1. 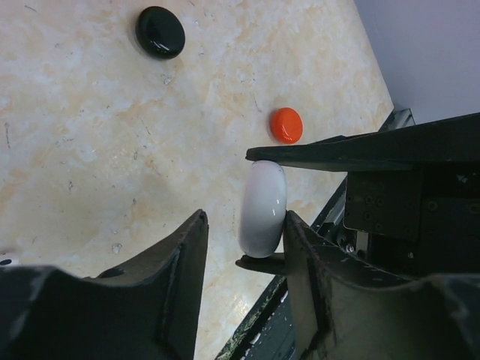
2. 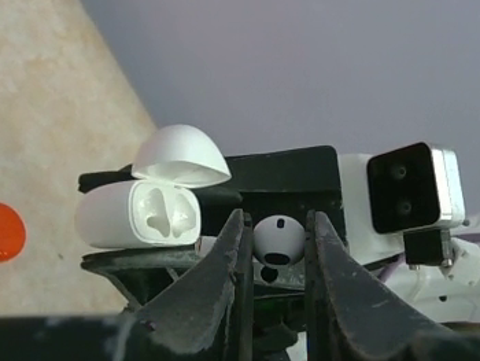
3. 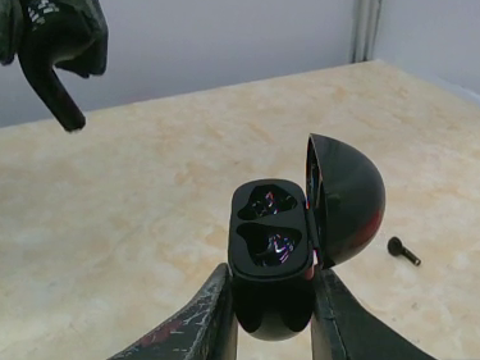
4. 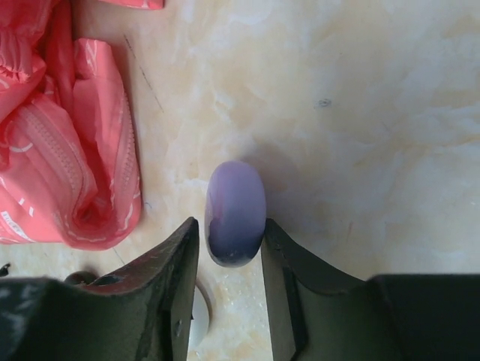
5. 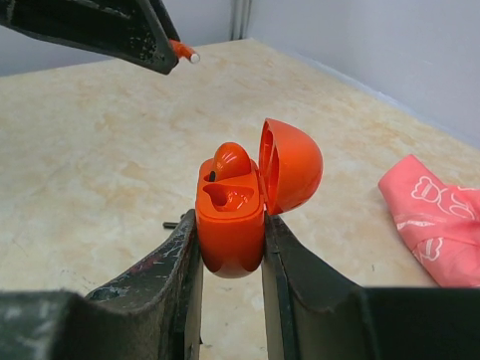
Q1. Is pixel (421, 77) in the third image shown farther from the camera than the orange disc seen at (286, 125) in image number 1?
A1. yes

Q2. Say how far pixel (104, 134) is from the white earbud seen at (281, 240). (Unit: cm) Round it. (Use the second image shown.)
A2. approx. 53 cm

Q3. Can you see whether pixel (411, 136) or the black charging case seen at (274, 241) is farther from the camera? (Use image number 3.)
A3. pixel (411, 136)

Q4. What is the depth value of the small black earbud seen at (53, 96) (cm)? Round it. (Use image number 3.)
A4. approx. 13 cm

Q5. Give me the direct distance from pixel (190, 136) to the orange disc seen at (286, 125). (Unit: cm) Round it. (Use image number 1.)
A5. approx. 13 cm

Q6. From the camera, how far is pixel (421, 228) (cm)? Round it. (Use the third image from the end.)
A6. approx. 46 cm

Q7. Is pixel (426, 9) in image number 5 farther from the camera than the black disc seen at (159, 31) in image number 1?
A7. yes

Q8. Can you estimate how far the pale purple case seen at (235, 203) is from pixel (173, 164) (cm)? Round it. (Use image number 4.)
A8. approx. 8 cm

